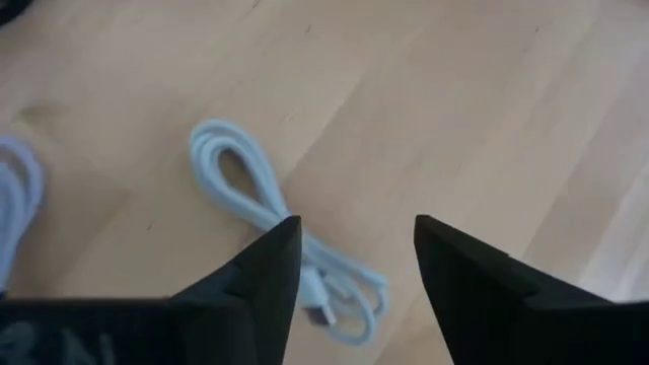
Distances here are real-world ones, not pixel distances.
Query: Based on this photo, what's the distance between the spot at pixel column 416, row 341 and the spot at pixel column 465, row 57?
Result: 15.2 cm
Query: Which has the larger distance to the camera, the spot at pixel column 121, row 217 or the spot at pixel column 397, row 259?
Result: The spot at pixel column 397, row 259
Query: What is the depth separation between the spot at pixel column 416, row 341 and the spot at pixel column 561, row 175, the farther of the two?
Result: 2.8 cm
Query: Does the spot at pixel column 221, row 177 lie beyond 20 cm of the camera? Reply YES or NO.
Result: NO
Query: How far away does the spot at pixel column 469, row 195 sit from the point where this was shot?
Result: 17.7 cm
